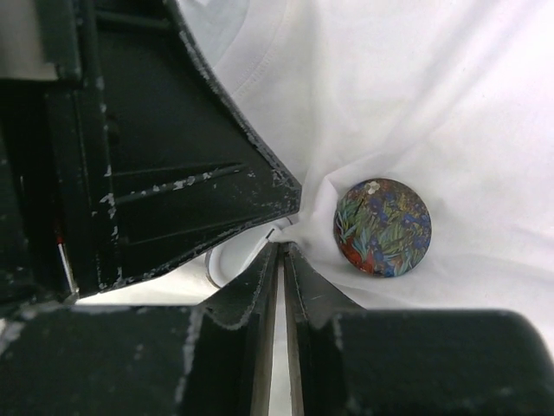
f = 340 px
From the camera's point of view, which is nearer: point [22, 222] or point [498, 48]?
Point [22, 222].
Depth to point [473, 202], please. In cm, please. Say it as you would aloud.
Sixteen centimetres.
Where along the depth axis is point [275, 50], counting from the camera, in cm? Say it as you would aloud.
Eighteen centimetres.
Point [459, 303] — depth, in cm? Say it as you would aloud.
Fifteen centimetres.
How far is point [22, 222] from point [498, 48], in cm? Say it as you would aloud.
Twenty centimetres.
